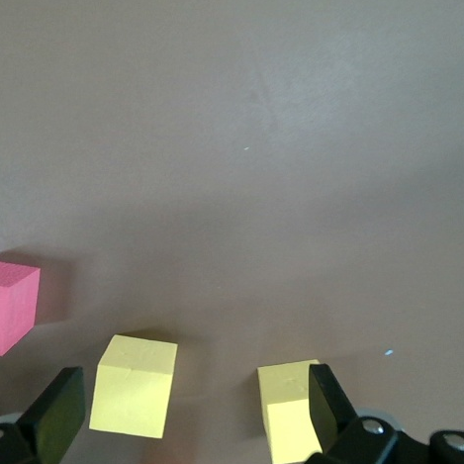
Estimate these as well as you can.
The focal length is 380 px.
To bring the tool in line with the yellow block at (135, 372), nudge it left.
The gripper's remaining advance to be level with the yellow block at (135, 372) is 0.144 meters.
